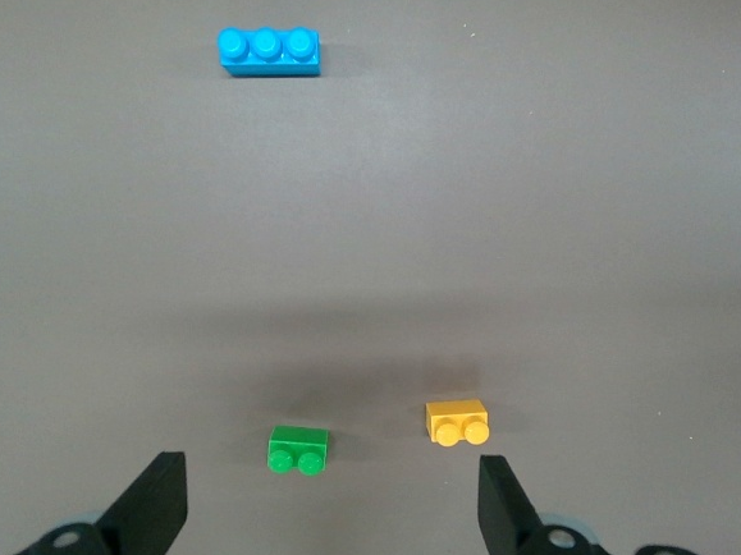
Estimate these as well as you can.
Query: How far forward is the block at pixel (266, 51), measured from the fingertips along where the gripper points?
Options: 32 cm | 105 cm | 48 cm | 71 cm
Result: 32 cm
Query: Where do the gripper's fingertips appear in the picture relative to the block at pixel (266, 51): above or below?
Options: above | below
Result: below
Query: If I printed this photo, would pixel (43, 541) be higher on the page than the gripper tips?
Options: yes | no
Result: no
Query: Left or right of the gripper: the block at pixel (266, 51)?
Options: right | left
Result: left
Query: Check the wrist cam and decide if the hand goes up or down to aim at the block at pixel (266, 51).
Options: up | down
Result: up
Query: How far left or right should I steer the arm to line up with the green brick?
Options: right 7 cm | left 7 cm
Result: left 7 cm
